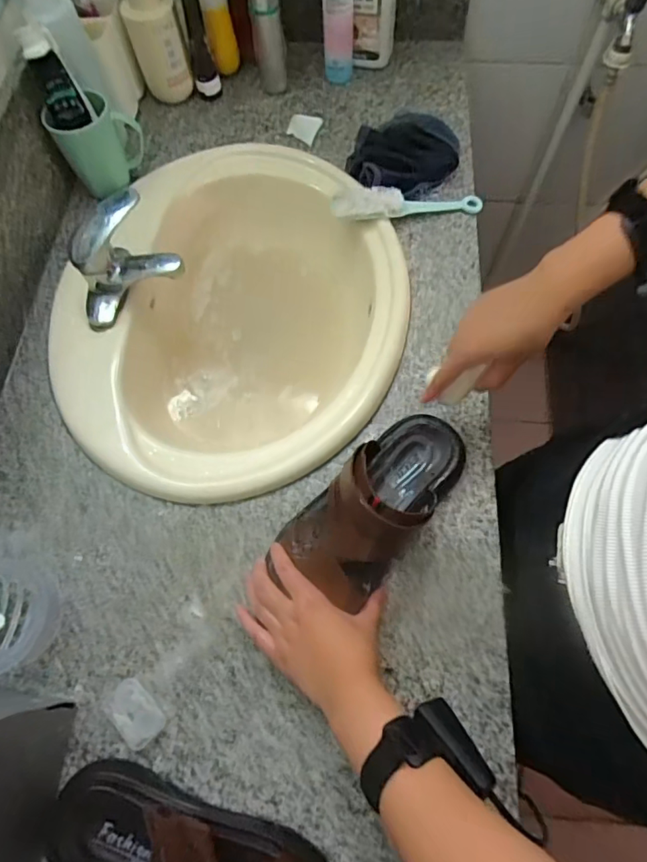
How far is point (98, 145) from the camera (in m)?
0.683
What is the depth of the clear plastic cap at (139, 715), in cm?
48.8
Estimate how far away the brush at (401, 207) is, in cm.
69.7
